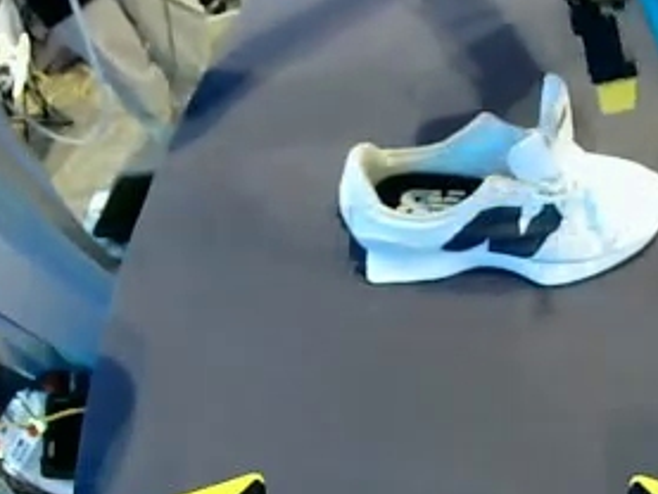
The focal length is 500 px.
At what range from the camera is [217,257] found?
515 millimetres

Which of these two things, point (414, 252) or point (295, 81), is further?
point (295, 81)

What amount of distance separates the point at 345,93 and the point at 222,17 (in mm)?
2040

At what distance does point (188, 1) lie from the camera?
4.394 feet

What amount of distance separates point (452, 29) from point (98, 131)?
6.372 feet

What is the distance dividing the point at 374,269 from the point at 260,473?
20.5 cm

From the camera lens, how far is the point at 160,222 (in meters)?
0.567

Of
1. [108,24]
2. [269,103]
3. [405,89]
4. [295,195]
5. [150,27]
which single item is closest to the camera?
[295,195]

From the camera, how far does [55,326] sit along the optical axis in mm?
807

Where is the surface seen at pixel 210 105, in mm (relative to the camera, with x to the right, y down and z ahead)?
(-168, -192, 654)

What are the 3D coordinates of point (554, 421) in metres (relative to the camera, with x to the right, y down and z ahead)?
(0.173, 0.137, 0.345)

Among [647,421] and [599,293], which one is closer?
[647,421]

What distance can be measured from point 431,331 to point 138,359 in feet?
0.968

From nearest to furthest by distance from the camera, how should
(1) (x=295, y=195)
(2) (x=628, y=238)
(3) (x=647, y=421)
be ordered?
(3) (x=647, y=421), (2) (x=628, y=238), (1) (x=295, y=195)

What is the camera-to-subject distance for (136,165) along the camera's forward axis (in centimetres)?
178.7

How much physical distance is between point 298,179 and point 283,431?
0.264m

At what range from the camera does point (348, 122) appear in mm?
567

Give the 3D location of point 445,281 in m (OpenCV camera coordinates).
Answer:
(0.103, 0.030, 0.433)

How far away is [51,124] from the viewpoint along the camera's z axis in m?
2.313

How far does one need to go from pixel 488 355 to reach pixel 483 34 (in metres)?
0.439

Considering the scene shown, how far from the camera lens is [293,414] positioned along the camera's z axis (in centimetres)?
40.8

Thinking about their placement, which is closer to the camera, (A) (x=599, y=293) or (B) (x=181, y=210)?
(A) (x=599, y=293)

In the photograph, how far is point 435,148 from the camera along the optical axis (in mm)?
403
